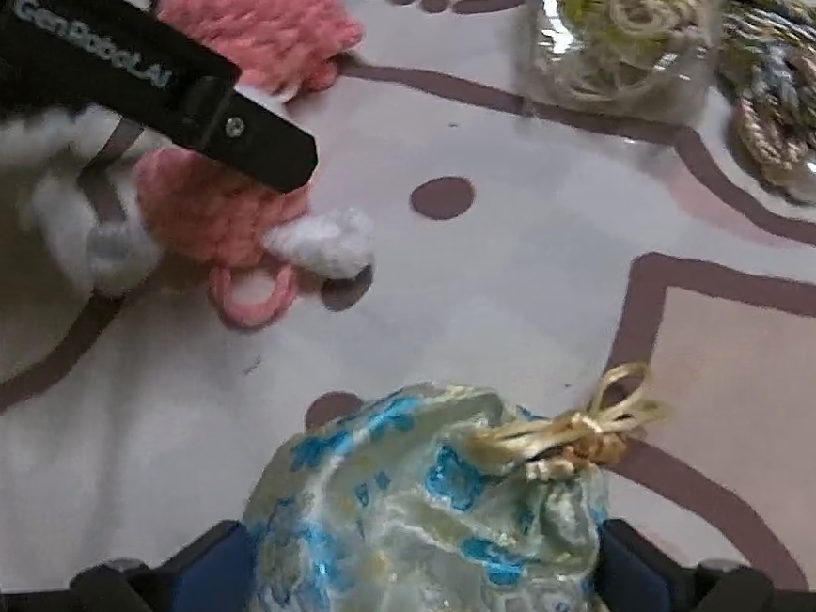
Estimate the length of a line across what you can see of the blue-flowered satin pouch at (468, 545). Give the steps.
Actual size: about 6.2 cm
Endpoints: (257, 554), (600, 541)
Size in the image = sqrt((600 - 257)^2 + (554 - 541)^2) = 343 px
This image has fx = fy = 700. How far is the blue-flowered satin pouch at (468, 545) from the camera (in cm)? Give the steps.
Depth = focal length * actual size / size in the image = 700 * 6.2 / 343 = 12.7 cm
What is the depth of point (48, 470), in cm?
19.7
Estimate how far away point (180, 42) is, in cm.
13.3
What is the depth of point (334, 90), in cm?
25.2
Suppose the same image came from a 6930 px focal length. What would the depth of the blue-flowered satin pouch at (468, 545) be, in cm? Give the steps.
Depth = focal length * actual size / size in the image = 6930 * 6.2 / 343 = 125.3 cm
